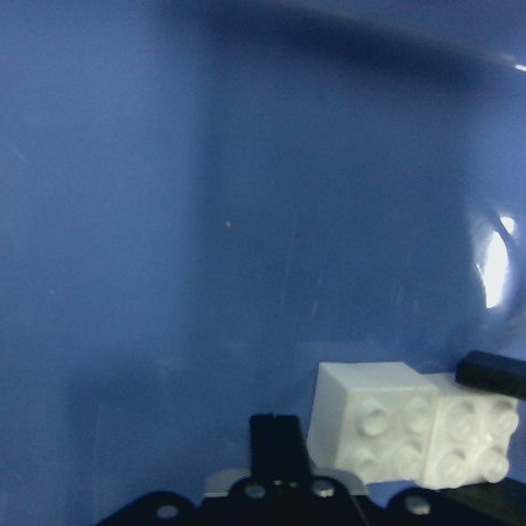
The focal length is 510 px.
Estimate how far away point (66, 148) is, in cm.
12.9
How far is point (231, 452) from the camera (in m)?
0.164
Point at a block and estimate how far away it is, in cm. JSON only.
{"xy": [374, 413], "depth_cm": 15.1}
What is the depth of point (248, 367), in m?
0.159
